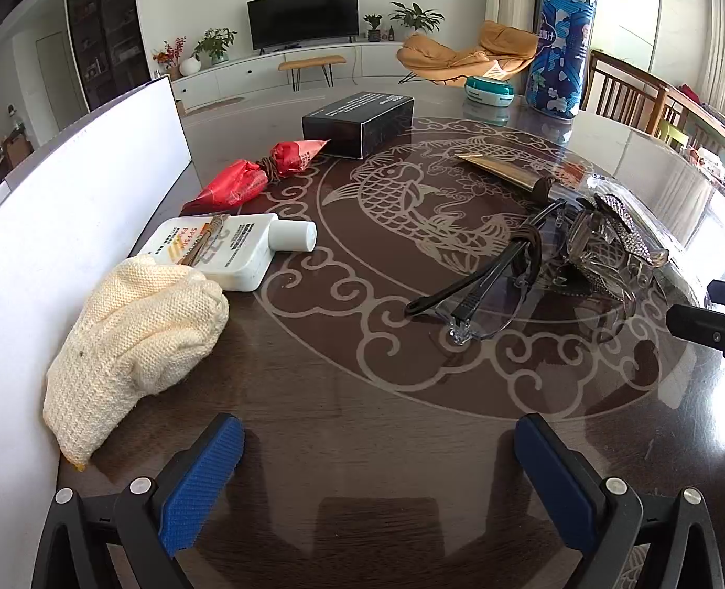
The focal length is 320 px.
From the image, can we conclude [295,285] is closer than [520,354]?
No

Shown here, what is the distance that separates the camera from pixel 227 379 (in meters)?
0.127

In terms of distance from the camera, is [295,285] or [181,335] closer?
[181,335]

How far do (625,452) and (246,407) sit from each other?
16.5 cm

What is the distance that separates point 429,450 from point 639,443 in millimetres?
102

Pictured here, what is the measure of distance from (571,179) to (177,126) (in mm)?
378

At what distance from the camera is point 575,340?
131 mm

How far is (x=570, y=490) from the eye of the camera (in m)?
0.059

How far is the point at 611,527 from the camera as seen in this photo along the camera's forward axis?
4.0 centimetres

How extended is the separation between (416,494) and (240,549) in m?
0.067

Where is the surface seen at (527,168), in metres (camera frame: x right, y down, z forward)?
(0.144, -0.115, 0.245)

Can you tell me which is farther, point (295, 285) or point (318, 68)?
point (318, 68)

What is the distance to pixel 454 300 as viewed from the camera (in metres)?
0.150

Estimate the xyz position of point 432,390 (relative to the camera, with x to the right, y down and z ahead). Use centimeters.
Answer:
(2.8, 3.8, 12.1)

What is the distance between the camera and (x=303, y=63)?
1.919 meters

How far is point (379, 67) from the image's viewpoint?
2182 mm

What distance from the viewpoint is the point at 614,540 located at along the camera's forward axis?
3.6 cm

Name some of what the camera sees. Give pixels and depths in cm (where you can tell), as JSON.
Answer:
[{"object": "white container wall", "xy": [71, 212]}, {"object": "red wrapped packet", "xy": [248, 178], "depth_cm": 20.6}, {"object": "cream knitted glove", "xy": [133, 338], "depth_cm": 9.8}, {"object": "white lotion bottle", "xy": [227, 249], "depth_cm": 15.7}, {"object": "black box", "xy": [359, 123], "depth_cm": 22.0}]
